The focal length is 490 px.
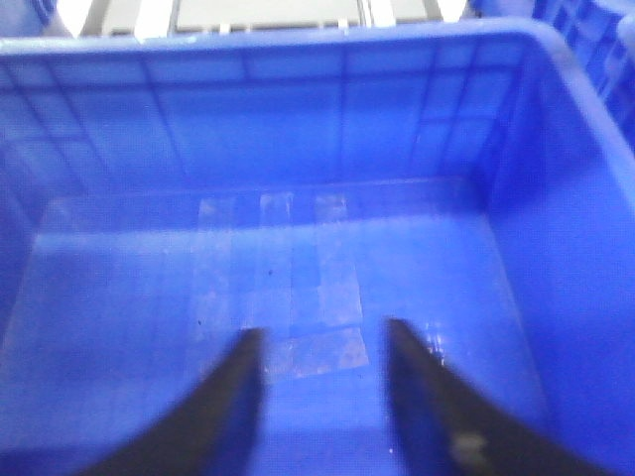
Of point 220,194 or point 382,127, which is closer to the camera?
point 382,127

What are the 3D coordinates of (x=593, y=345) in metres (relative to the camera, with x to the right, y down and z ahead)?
(0.163, 0.069, 0.287)

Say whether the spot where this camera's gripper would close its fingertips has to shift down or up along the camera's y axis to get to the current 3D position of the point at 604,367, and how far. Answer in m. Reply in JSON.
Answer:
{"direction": "down", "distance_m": 0.047}

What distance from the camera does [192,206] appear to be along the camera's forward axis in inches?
17.52

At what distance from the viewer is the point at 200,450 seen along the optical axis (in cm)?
6.8

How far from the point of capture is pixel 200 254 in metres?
0.42

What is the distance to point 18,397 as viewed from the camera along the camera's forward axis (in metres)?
0.35

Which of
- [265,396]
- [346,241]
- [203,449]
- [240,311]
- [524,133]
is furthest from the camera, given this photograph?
[346,241]

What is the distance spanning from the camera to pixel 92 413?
35.3 centimetres

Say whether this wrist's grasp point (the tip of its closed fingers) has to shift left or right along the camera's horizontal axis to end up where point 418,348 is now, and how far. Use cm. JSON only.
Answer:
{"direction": "right", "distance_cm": 1.7}

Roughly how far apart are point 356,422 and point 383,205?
0.612ft

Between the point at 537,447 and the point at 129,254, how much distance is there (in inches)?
15.78

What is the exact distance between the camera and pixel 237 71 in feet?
1.12

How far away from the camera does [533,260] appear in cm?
35.7

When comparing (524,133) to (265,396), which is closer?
(265,396)

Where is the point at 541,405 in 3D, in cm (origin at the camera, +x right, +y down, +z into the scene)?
(16.0, 12.6, 34.7)

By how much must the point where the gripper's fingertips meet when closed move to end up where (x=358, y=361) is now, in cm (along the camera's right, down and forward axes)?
(3.1, 7.1, 25.8)

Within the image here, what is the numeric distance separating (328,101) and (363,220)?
0.12 metres

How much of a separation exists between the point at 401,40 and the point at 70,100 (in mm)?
239

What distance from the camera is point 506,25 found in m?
0.34

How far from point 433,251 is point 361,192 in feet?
0.28

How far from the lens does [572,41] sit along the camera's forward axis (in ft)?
1.32

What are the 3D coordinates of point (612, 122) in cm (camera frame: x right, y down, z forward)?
(17.0, -6.0, 28.2)

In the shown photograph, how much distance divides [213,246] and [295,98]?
0.15 metres

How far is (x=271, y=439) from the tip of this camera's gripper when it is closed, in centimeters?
25.8

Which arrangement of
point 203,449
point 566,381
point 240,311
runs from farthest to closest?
point 240,311
point 566,381
point 203,449

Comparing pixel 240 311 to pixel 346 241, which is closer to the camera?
pixel 240 311
